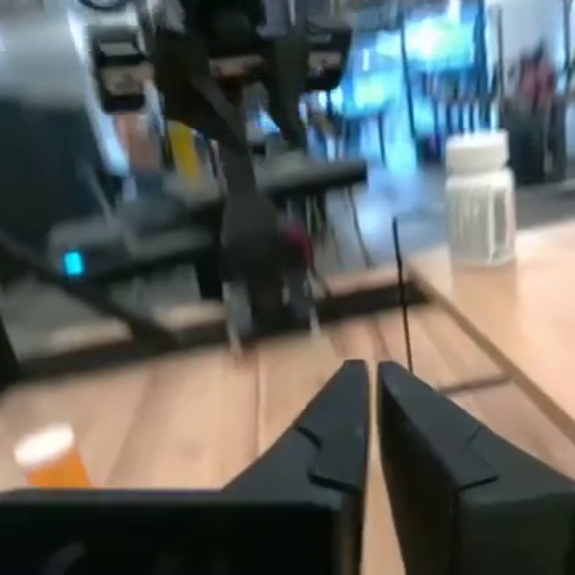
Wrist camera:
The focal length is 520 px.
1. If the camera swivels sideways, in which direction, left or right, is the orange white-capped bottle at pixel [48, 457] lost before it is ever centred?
right
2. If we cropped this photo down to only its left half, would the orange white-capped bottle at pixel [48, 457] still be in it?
yes
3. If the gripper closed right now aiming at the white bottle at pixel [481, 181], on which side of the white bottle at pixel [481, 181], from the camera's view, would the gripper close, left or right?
left
